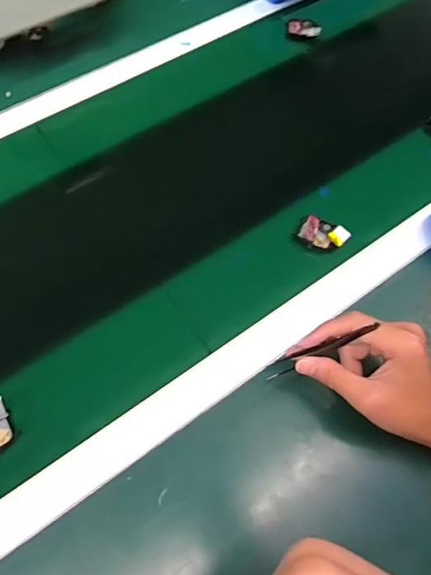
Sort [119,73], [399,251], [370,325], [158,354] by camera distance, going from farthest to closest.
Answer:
[119,73] → [399,251] → [158,354] → [370,325]

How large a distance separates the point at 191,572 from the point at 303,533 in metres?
0.098

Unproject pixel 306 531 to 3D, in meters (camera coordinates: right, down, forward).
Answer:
(0.077, 0.207, 0.402)

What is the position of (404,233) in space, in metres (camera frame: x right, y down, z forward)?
(0.217, -0.062, 0.536)

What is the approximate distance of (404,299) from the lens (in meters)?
0.493

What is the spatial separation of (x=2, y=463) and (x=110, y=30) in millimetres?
620

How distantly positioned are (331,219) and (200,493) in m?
0.333

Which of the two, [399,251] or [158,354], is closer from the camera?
[158,354]

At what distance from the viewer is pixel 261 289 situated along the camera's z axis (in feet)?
1.634

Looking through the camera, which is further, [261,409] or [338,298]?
[338,298]

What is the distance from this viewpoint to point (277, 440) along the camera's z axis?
1.415ft

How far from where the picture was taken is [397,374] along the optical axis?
37.0 centimetres

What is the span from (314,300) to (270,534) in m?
0.248

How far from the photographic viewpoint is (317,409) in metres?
0.434

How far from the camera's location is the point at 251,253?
50.8cm

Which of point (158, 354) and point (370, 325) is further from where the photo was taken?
point (158, 354)

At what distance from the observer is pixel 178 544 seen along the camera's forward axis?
388 mm

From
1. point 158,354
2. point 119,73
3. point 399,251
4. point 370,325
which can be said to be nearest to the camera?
point 370,325

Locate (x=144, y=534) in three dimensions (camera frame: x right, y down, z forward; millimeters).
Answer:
(-59, 204, 388)

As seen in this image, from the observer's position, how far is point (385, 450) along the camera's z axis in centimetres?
41.2

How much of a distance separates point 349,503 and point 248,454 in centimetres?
9.4

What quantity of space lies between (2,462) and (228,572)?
21.7 cm

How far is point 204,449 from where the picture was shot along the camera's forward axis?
1.391 ft
